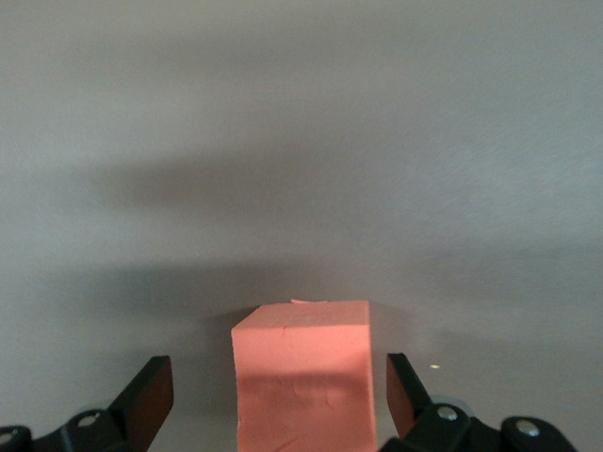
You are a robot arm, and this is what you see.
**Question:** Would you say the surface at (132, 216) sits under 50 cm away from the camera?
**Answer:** yes

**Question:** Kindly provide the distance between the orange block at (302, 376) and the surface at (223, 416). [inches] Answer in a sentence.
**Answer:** The real-world distance between the orange block at (302, 376) and the surface at (223, 416) is approximately 4 in.

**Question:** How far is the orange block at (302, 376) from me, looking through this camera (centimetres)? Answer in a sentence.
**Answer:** The distance from the camera to the orange block at (302, 376) is 16 cm.

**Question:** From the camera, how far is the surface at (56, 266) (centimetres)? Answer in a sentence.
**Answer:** The z-distance from the camera to the surface at (56, 266) is 25 cm.

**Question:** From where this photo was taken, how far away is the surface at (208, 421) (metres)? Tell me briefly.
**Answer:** The surface at (208, 421) is at a depth of 0.23 m.

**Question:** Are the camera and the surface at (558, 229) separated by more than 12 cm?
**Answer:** yes

